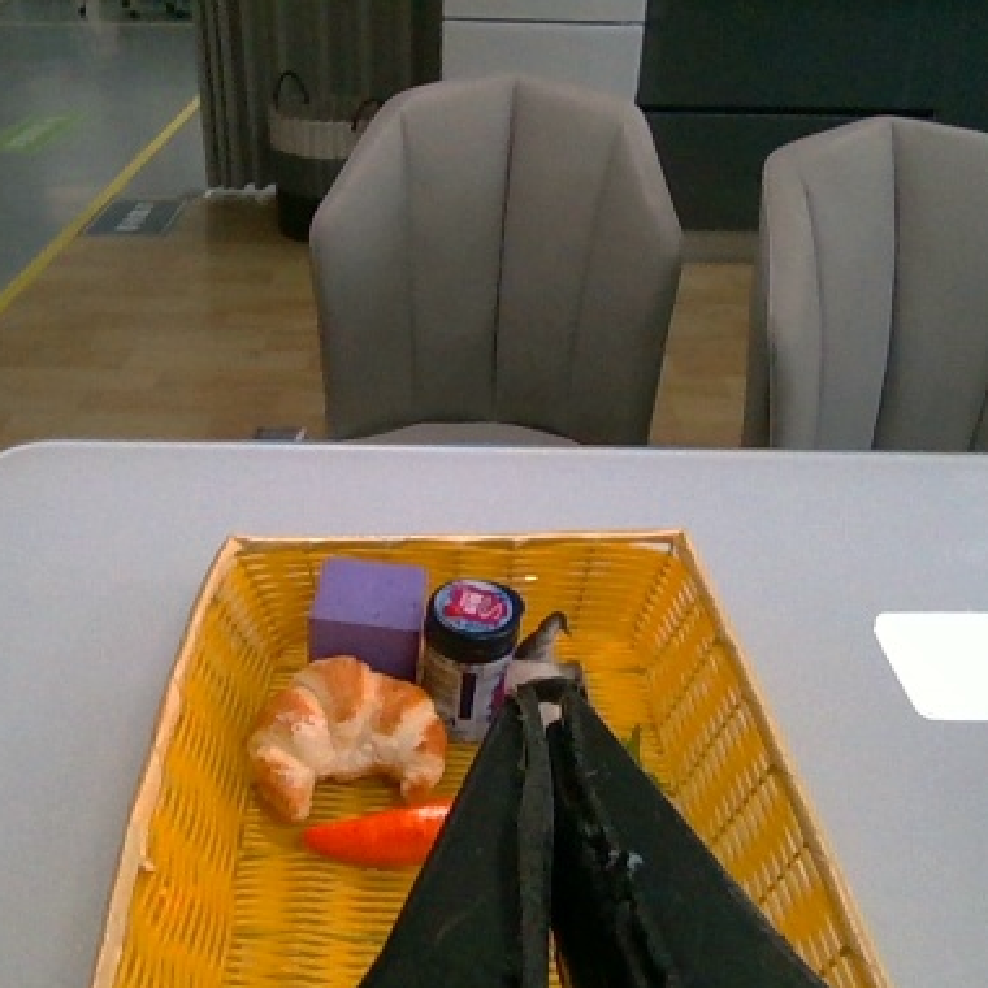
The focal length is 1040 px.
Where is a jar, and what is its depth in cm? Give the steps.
Pixel: (471, 633)
Edges: (446, 725), (482, 582)
Size in the image = sqrt((482 - 446)^2 + (725 - 582)^2) = 147 px
Physical size ≈ 7.6 cm
Distance from the camera = focal length * physical size / size in the image = 1040 * 7.6 / 147 = 53.8 cm
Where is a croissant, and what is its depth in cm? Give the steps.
Pixel: (344, 724)
Edges: (247, 751), (434, 717)
Size in the image = sqrt((434 - 247)^2 + (751 - 717)^2) = 190 px
Physical size ≈ 9.1 cm
Distance from the camera = focal length * physical size / size in the image = 1040 * 9.1 / 190 = 49.8 cm
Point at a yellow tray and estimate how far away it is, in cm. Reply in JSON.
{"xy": [240, 939], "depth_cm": 44.1}
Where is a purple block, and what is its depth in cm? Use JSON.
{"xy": [373, 601], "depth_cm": 54.6}
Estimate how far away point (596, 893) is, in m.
0.076
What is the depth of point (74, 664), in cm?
61.8
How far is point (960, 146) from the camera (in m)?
1.145
